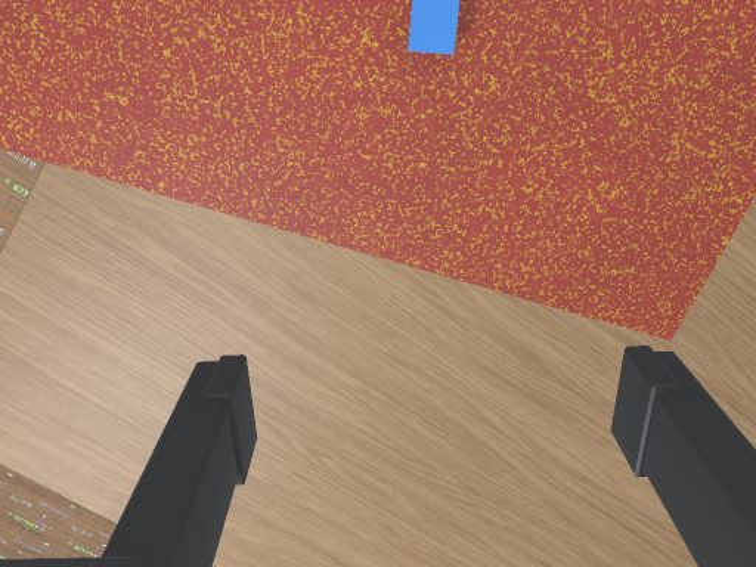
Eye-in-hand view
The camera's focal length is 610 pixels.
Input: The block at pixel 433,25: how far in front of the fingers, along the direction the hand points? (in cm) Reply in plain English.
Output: The axial distance from the jaws to the block at pixel 433,25 is 29.1 cm.
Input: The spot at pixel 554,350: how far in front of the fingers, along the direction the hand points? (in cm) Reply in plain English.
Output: The axial distance from the jaws to the spot at pixel 554,350 is 30.7 cm.
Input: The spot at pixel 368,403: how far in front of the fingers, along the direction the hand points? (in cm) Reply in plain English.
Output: The axial distance from the jaws to the spot at pixel 368,403 is 31.4 cm.
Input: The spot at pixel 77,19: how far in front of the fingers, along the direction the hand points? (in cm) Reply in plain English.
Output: The axial distance from the jaws to the spot at pixel 77,19 is 31.9 cm.
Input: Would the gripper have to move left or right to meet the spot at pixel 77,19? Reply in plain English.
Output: The spot at pixel 77,19 is positioned to the gripper's left.
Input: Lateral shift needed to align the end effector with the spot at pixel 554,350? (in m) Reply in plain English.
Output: The sideways correction needed to align the end effector with the spot at pixel 554,350 is 0.127 m right.
